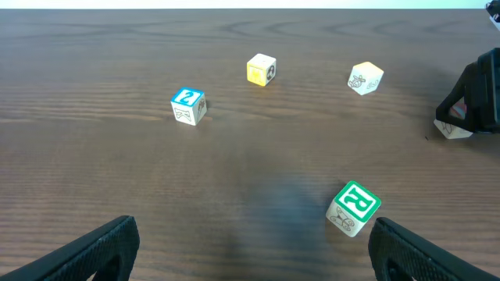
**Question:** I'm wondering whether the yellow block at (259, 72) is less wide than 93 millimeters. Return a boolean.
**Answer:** true

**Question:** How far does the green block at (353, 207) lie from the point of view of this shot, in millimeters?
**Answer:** 203 millimeters

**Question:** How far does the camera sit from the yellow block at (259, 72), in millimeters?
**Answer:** 344 millimeters

